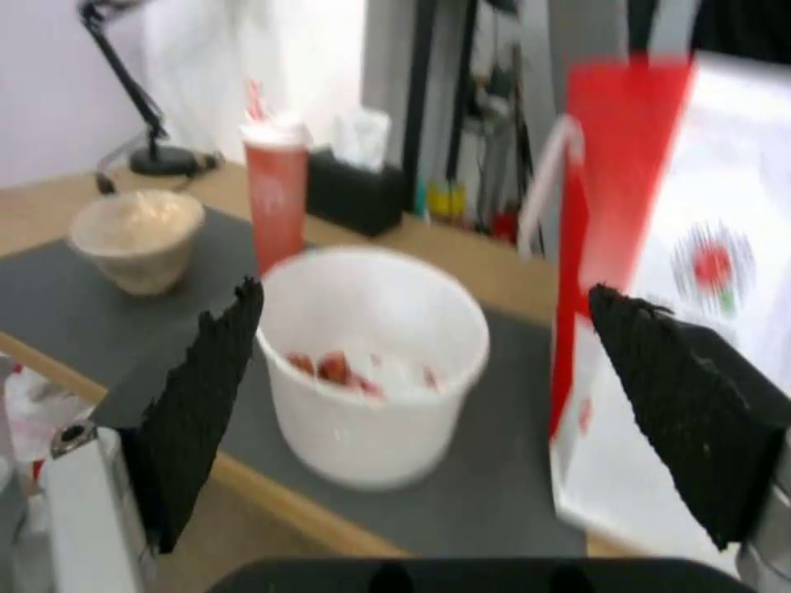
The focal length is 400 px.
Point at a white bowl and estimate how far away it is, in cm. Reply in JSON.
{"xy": [330, 299], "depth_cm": 48.6}
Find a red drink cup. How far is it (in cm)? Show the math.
Pixel: (276, 141)
Edge pixels: (249, 197), (306, 191)
Size in the image = √((306 − 249)² + (197 − 191)²) = 57 px
Physical size ≈ 7.1 cm
Depth = focal length × physical size ÷ size in the image = 400 × 7.1 ÷ 57 = 49.8 cm
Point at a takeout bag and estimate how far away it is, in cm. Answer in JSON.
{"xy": [676, 212], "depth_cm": 28.5}
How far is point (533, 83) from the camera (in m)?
2.822
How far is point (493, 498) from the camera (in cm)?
37.8
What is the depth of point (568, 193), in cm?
38.5
